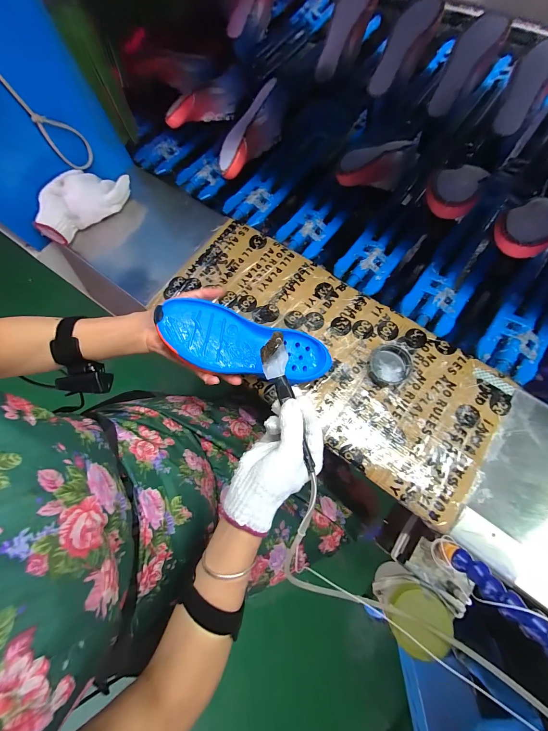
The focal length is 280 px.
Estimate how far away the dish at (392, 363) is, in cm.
42.3
